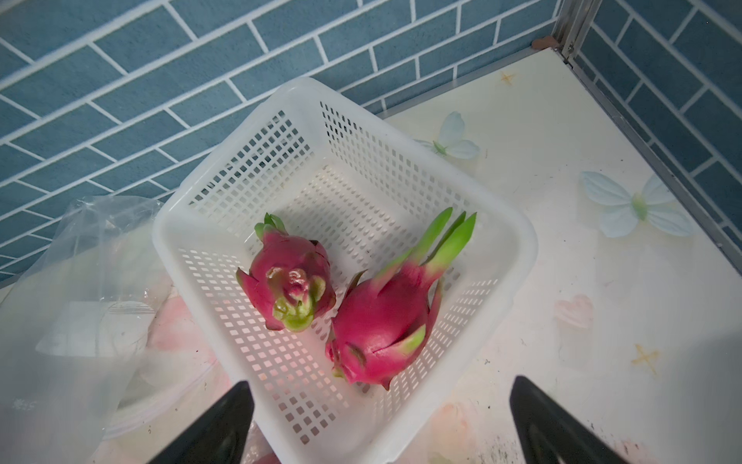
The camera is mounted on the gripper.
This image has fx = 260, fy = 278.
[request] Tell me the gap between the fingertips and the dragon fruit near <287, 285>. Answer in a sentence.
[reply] The straight-line distance between the gripper tips and the dragon fruit near <287, 285> is 18.2cm.
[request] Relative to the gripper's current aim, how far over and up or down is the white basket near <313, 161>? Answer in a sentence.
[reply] Relative to where the gripper currently aims, the white basket lies 9.8cm to the left and 0.9cm up.
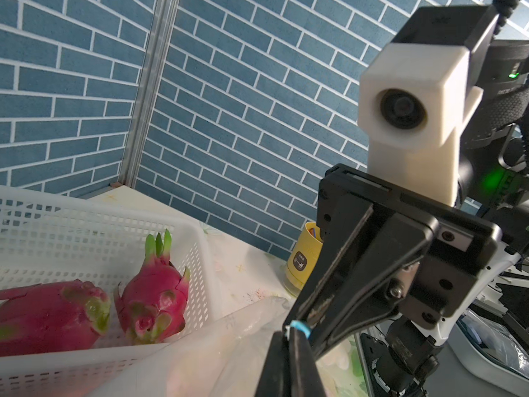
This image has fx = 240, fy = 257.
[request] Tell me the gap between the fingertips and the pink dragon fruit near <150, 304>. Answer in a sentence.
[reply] The straight-line distance between the gripper tips and the pink dragon fruit near <150, 304> is 29.1cm.
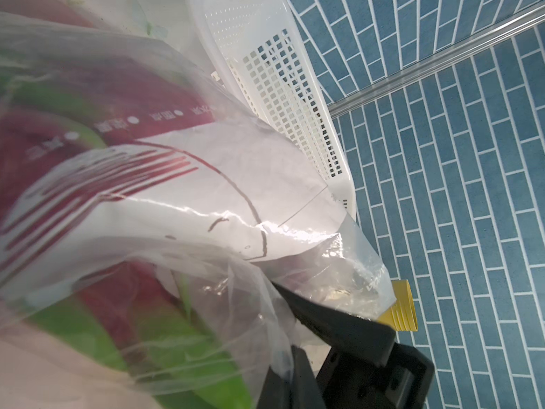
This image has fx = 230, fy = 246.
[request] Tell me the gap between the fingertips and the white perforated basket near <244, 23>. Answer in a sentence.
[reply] The straight-line distance between the gripper tips and the white perforated basket is 39.5cm.
